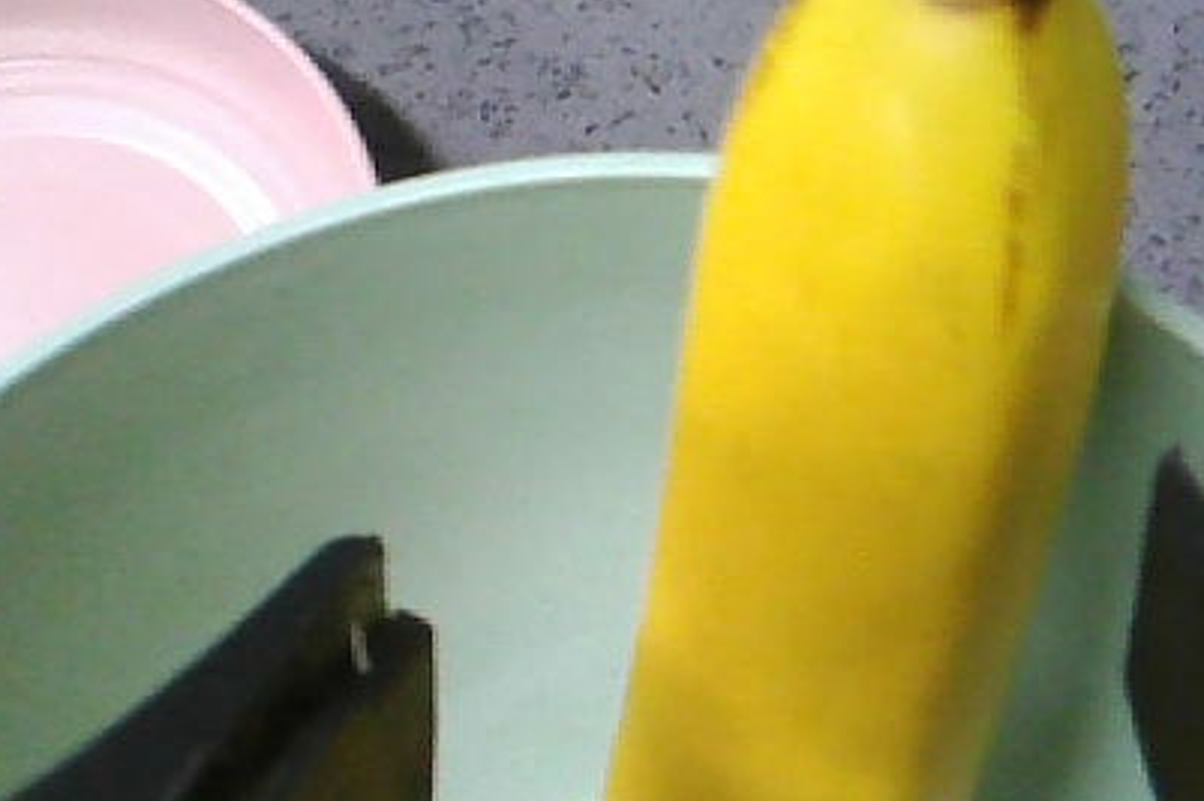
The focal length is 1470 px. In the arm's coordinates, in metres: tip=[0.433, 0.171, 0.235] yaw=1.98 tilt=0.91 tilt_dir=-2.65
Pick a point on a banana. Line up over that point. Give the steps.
Banana: at (914, 211)
Spot straight below the gripper: (800, 688)
Error right in the picture ≈ 0.013 m
Error up in the picture ≈ 0.026 m
Picture right, in the arm's axes = (cos(yaw), sin(yaw)) = (cos(1.98), sin(1.98)) = (-0.398, 0.917)
Picture up, in the arm's axes = (-sin(yaw), cos(yaw)) = (-0.917, -0.398)
Move = error right · picture right + error up · picture up = 0.013 · (-0.398, 0.917) + 0.026 · (-0.917, -0.398) = (-0.029, 0.002) m
New position = tip + move = (0.433, 0.171) + (-0.029, 0.002) = (0.404, 0.173) m
Distance to move = √((-0.029)² + 0.002²) = 0.029 m
Already lined up (within 0.02 m)? 0.029 ≥ 0.02, so no
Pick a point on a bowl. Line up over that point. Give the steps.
Bowl: at (433, 361)
Spot straight below the gripper: (800, 688)
Error right in the picture ≈ -0.045 m
Error up in the picture ≈ 0.047 m
Picture right, in the arm's axes = (cos(yaw), sin(yaw)) = (cos(1.98), sin(1.98)) = (-0.398, 0.917)
Picture up, in the arm's axes = (-sin(yaw), cos(yaw)) = (-0.917, -0.398)
Move = error right · picture right + error up · picture up = -0.045 · (-0.398, 0.917) + 0.047 · (-0.917, -0.398) = (-0.025, -0.060) m
New position = tip + move = (0.433, 0.171) + (-0.025, -0.060) = (0.408, 0.111) m
Distance to move = √((-0.025)² + (-0.060)²) = 0.065 m
Already lined up (within 0.02 m)? 0.065 ≥ 0.02, so no
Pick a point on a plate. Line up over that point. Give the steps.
Plate: at (34, 121)
Spot straight below the gripper: (800, 688)
Error right in the picture ≈ -0.159 m
Error up in the picture ≈ 0.142 m
Picture right, in the arm's axes = (cos(yaw), sin(yaw)) = (cos(1.98), sin(1.98)) = (-0.398, 0.917)
Picture up, in the arm's axes = (-sin(yaw), cos(yaw)) = (-0.917, -0.398)
Move = error right · picture right + error up · picture up = -0.159 · (-0.398, 0.917) + 0.142 · (-0.917, -0.398) = (-0.067, -0.202) m
New position = tip + move = (0.433, 0.171) + (-0.067, -0.202) = (0.366, -0.031) m
Distance to move = √((-0.067)² + (-0.202)²) = 0.213 m
Already lined up (within 0.02 m)? 0.213 ≥ 0.02, so no
